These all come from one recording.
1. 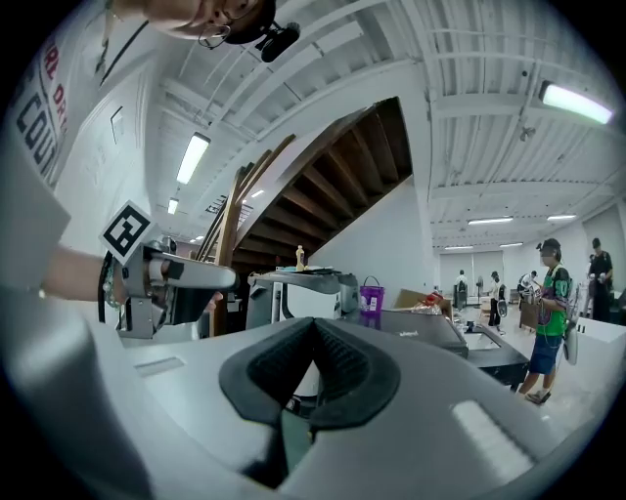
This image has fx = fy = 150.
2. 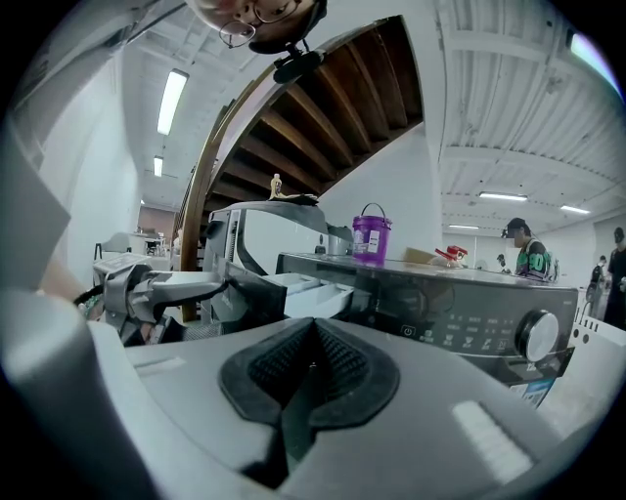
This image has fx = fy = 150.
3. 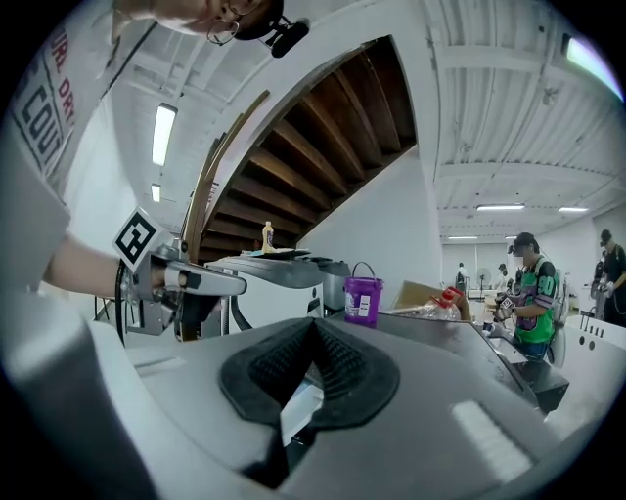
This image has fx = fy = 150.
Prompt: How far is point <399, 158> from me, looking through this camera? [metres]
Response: Around 1.49 m.

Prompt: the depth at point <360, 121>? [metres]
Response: Around 0.99 m.

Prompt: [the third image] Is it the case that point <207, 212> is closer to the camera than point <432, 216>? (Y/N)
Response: Y.

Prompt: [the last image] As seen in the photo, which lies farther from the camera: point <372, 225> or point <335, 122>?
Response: Point <372, 225>.

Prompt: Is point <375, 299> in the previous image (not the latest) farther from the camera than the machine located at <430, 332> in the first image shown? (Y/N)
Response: N.

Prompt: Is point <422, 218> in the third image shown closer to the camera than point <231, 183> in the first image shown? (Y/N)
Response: Y.

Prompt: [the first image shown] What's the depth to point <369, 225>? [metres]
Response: Around 2.05 m.

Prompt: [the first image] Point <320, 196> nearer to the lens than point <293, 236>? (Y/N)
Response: Y.

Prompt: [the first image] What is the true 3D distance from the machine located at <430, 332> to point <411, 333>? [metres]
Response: Around 0.09 m.

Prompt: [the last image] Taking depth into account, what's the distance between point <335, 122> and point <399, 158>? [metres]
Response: Around 0.96 m.

